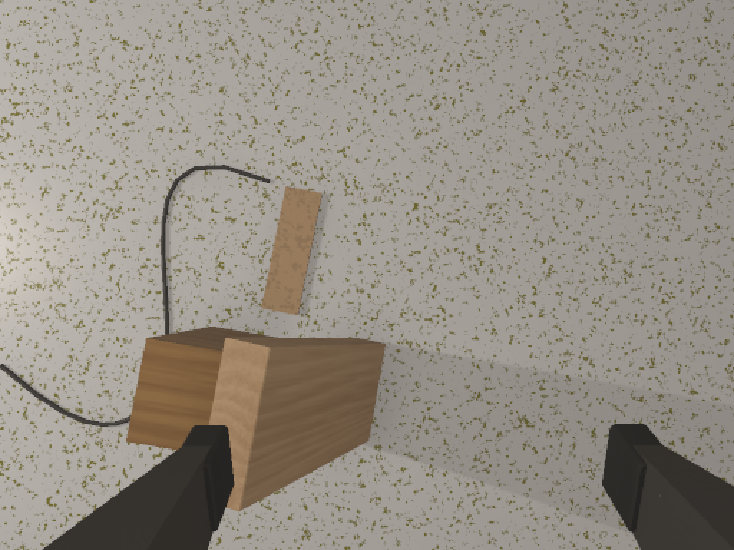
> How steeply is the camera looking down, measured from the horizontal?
approx. 87 deg
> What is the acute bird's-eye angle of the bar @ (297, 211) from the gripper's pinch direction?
approx. 79 deg
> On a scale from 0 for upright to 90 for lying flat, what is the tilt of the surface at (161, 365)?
approx. 90 deg
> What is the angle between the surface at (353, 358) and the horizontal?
approx. 69 deg
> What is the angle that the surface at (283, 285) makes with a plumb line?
approx. 90 deg
